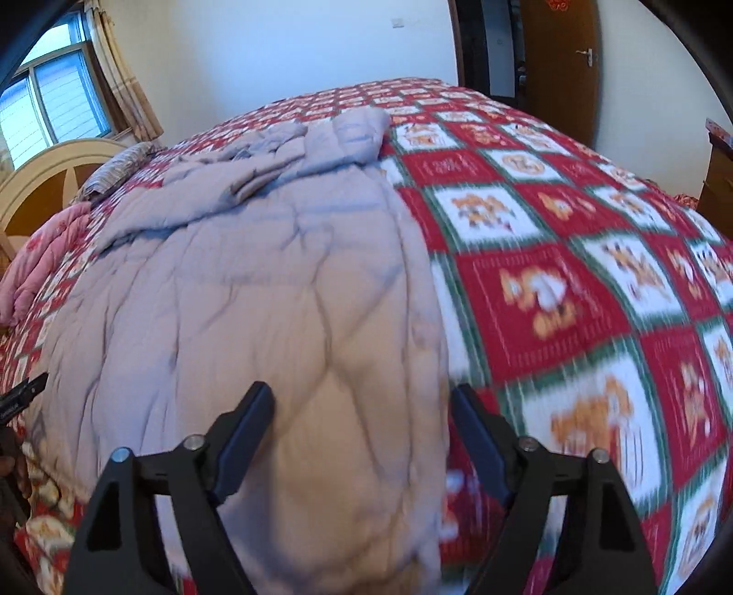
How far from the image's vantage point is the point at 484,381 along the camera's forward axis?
0.123m

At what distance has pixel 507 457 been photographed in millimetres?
66

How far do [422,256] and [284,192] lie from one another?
0.145m

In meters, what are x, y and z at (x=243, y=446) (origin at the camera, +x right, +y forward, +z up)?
(-0.039, 0.082, -0.045)

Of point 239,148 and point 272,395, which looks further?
point 239,148

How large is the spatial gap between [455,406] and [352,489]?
5.2cm

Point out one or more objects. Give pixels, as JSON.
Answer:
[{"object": "brown door", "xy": [563, 60]}]

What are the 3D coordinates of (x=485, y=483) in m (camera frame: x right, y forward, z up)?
(0.041, 0.070, -0.054)

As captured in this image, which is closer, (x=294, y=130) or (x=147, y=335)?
(x=147, y=335)

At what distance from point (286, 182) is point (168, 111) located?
93.24 inches

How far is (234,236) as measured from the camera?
0.659 feet

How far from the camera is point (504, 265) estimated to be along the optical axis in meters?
0.162

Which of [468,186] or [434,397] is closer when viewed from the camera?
[434,397]

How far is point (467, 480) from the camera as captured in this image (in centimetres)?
9.8

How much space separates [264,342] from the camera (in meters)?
0.138

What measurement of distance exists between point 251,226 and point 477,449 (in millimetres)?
210

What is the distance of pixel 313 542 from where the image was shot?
8.0cm

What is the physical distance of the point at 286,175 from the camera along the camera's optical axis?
0.243 meters
